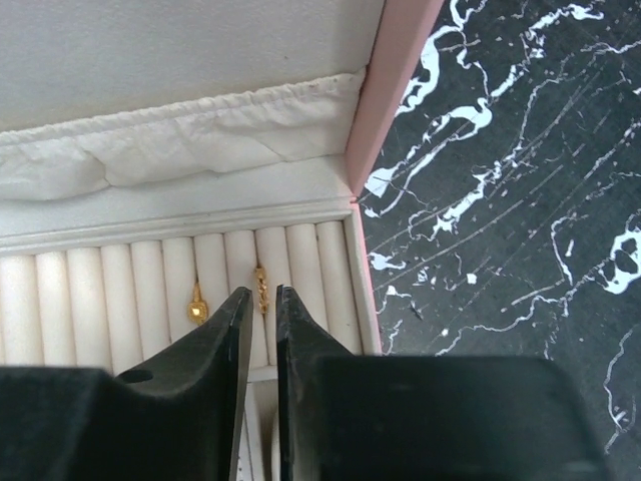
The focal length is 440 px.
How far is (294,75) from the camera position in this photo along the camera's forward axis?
0.13 meters

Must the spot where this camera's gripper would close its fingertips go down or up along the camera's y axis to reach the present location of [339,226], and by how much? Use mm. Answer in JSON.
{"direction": "up", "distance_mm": 25}

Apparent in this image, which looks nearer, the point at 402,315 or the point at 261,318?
the point at 261,318

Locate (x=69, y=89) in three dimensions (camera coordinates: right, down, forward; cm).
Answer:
(-7.1, -4.3, 11.8)

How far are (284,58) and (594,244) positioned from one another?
24.1 centimetres

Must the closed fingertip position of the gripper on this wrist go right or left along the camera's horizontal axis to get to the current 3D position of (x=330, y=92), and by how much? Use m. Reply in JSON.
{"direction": "right", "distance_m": 0.023}

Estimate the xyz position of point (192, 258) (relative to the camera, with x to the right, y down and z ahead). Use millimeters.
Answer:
(-55, 8, 184)

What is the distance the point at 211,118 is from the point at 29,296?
11.4cm

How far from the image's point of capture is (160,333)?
7.02 inches

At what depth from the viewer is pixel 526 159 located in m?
0.28

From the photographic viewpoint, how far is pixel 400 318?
25.9 centimetres

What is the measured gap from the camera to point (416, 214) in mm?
267

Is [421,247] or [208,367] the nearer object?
[208,367]

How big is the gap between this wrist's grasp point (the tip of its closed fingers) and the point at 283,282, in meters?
0.04

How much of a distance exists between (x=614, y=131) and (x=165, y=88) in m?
0.28

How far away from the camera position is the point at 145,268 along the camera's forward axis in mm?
180

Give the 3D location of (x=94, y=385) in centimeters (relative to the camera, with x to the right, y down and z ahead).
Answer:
(-1.9, 1.2, 3.4)

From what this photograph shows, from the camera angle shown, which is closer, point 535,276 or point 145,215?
point 145,215

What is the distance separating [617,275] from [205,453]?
0.29m

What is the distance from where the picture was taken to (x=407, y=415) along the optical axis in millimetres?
32

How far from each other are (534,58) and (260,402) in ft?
0.88

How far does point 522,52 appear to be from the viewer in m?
0.29

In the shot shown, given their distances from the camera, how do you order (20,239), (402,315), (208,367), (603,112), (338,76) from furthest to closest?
(603,112)
(402,315)
(20,239)
(338,76)
(208,367)

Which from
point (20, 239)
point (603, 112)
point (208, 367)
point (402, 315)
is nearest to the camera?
point (208, 367)

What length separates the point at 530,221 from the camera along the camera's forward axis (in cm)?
27.5

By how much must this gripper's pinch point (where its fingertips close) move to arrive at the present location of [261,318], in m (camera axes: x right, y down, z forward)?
(-0.005, 0.014, 0.036)

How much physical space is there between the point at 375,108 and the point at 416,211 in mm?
140
